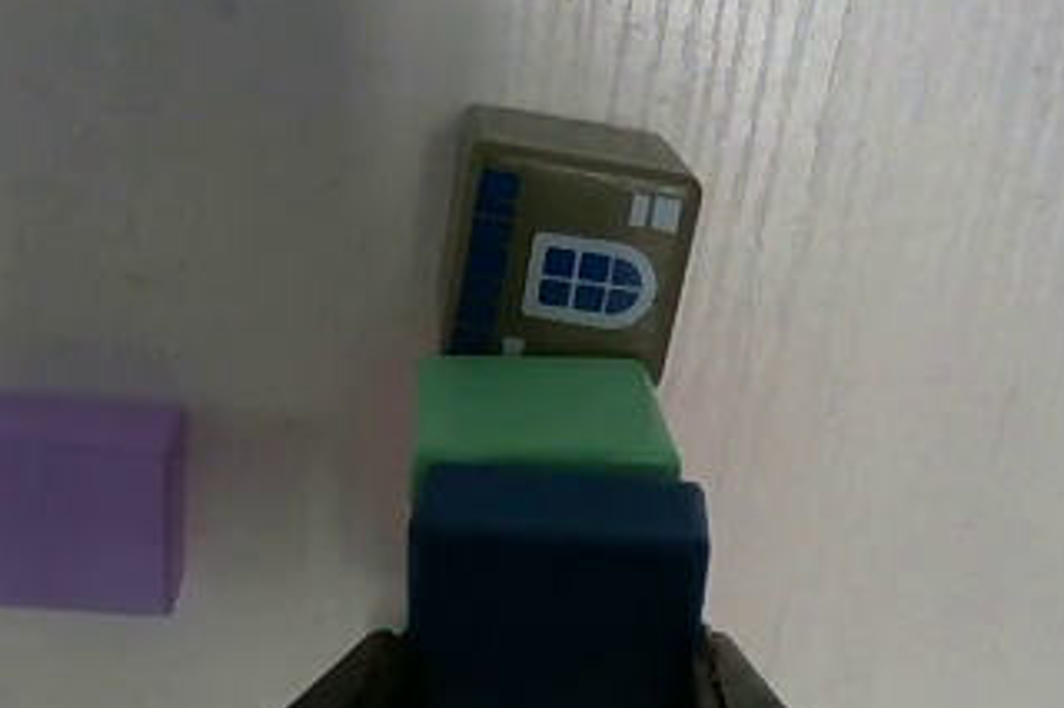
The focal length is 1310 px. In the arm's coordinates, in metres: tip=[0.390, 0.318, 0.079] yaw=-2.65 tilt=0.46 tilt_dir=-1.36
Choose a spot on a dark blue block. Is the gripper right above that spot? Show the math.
Dark blue block: pixel (556, 593)
Spot straight below the gripper: (551, 656)
Gap right in the image ≈ 0.000 m
Gap up in the image ≈ 0.015 m
Image right, in the arm's axes = (cos(yaw), sin(yaw)) = (cos(-2.65), sin(-2.65)) = (-0.882, -0.472)
Image up, in the arm's axes = (-sin(yaw), cos(yaw)) = (0.472, -0.882)
Move = gap right × image right + gap up × image up = 0.000 × (-0.882, -0.472) + 0.015 × (0.472, -0.882) = (0.007, -0.013) m
Target = tip + move = (0.390, 0.318) + (0.007, -0.013) = (0.397, 0.305) m
Length of the move = √(0.007² + (-0.013)²) = 0.015 m
Lined up (within 0.02 m)? 0.015 < 0.02, so yes
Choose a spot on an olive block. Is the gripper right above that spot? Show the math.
Olive block: pixel (573, 244)
Spot straight below the gripper: (551, 656)
Gap right in the image ≈ 0.006 m
Gap up in the image ≈ 0.040 m
Image right, in the arm's axes = (cos(yaw), sin(yaw)) = (cos(-2.65), sin(-2.65)) = (-0.882, -0.472)
Image up, in the arm's axes = (-sin(yaw), cos(yaw)) = (0.472, -0.882)
Move = gap right × image right + gap up × image up = 0.006 × (-0.882, -0.472) + 0.040 × (0.472, -0.882) = (0.014, -0.038) m
Target = tip + move = (0.390, 0.318) + (0.014, -0.038) = (0.404, 0.280) m
Length of the move = √(0.014² + (-0.038)²) = 0.040 m
Lined up (within 0.02 m)? 0.040 ≥ 0.02, so no
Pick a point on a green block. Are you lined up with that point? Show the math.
Green block: pixel (540, 417)
Spot straight below the gripper: (551, 656)
Gap right in the image ≈ 0.000 m
Gap up in the image ≈ 0.025 m
Image right, in the arm's axes = (cos(yaw), sin(yaw)) = (cos(-2.65), sin(-2.65)) = (-0.882, -0.472)
Image up, in the arm's axes = (-sin(yaw), cos(yaw)) = (0.472, -0.882)
Move = gap right × image right + gap up × image up = 0.000 × (-0.882, -0.472) + 0.025 × (0.472, -0.882) = (0.012, -0.022) m
Target = tip + move = (0.390, 0.318) + (0.012, -0.022) = (0.402, 0.296) m
Length of the move = √(0.012² + (-0.022)²) = 0.025 m
Lined up (within 0.02 m)? 0.025 ≥ 0.02, so no
